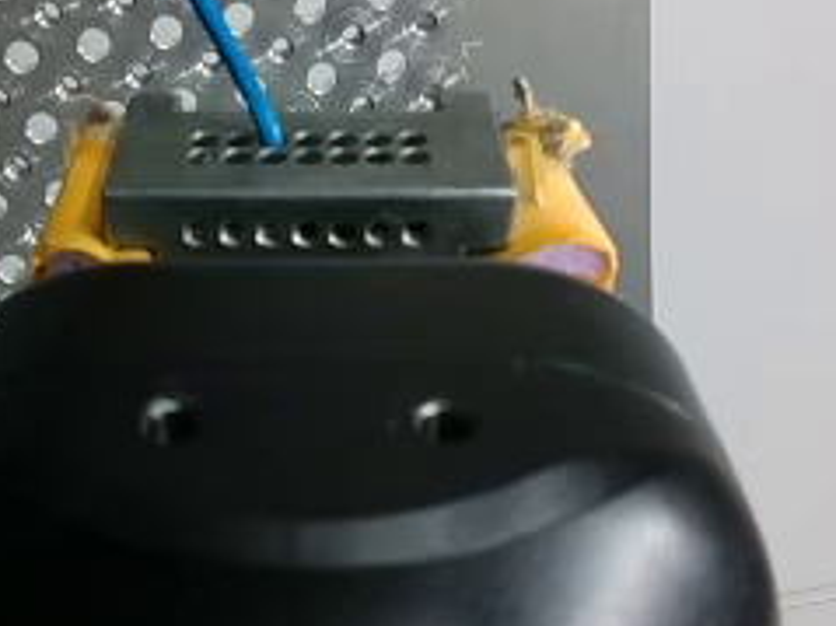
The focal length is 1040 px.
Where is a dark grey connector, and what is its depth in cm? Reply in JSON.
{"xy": [302, 173], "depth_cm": 12.2}
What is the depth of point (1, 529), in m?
0.075
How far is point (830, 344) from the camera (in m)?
0.556
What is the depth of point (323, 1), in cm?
28.6
